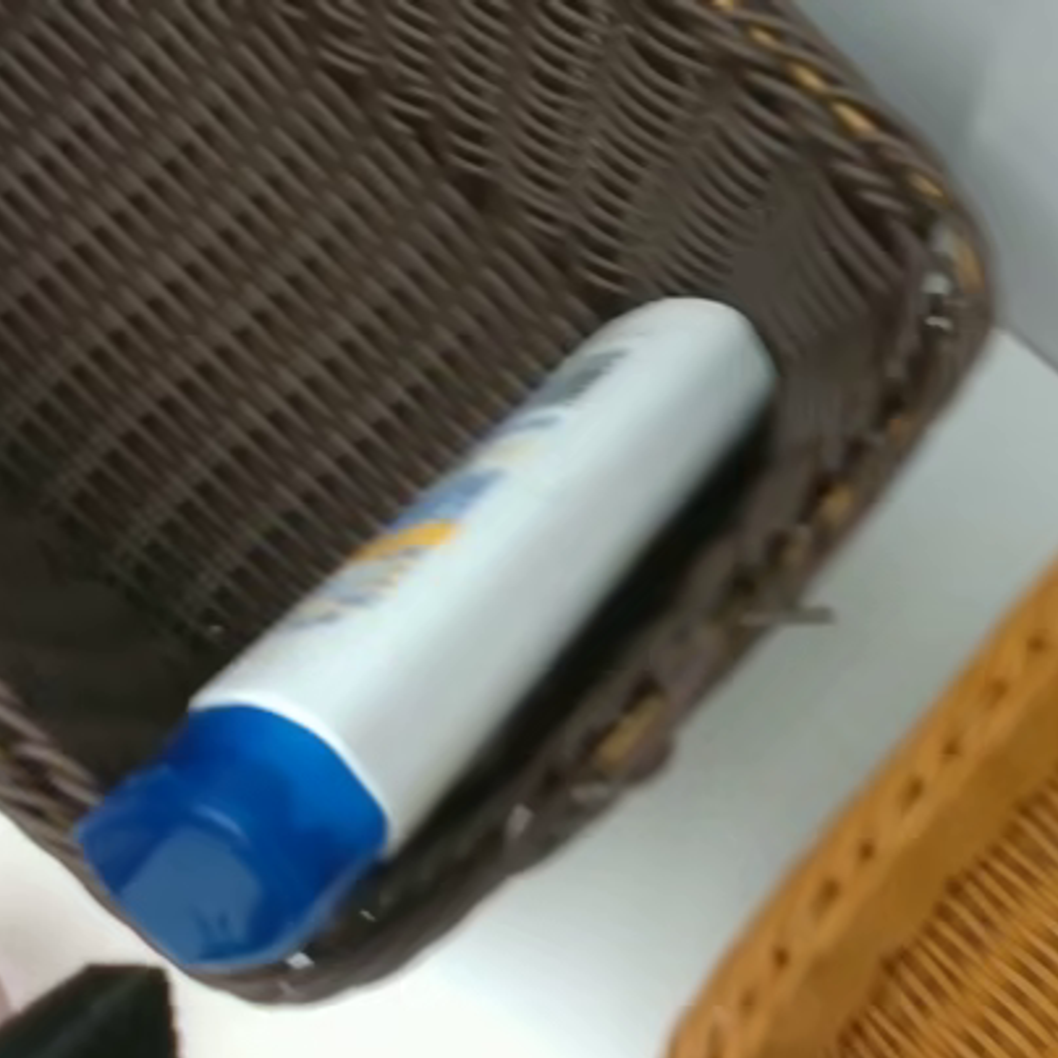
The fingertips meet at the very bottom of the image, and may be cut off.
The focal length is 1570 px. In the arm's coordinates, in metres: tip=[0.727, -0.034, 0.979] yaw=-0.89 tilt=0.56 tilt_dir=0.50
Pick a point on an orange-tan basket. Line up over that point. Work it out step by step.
Orange-tan basket: pixel (1051, 1006)
Spot straight below the gripper: (630, 940)
Offset right in the picture: about 0.092 m
Offset up in the picture: about -0.014 m
Picture right, in the arm's axes = (cos(yaw), sin(yaw)) = (cos(-0.89), sin(-0.89)) = (0.629, -0.777)
Picture up, in the arm's axes = (-sin(yaw), cos(yaw)) = (0.777, 0.629)
Move = offset right * picture right + offset up * picture up = 0.092 * (0.629, -0.777) + (-0.014) * (0.777, 0.629) = (0.047, -0.080) m
New position = tip + move = (0.727, -0.034) + (0.047, -0.080) = (0.774, -0.114) m
Distance to move = sqrt(0.047^2 + (-0.080)^2) = 0.093 m
Lined up to begin with (within 0.02 m)? 0.093 >= 0.02, so no
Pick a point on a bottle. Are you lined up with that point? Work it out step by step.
Bottle: pixel (305, 760)
Spot straight below the gripper: (630, 940)
Offset right in the picture: about -0.054 m
Offset up in the picture: about 0.031 m
Picture right, in the arm's axes = (cos(yaw), sin(yaw)) = (cos(-0.89), sin(-0.89)) = (0.629, -0.777)
Picture up, in the arm's axes = (-sin(yaw), cos(yaw)) = (0.777, 0.629)
Move = offset right * picture right + offset up * picture up = -0.054 * (0.629, -0.777) + 0.031 * (0.777, 0.629) = (-0.010, 0.061) m
New position = tip + move = (0.727, -0.034) + (-0.010, 0.061) = (0.717, 0.027) m
Distance to move = sqrt((-0.010)^2 + 0.061^2) = 0.062 m
Lined up (within 0.02 m)? 0.062 >= 0.02, so no
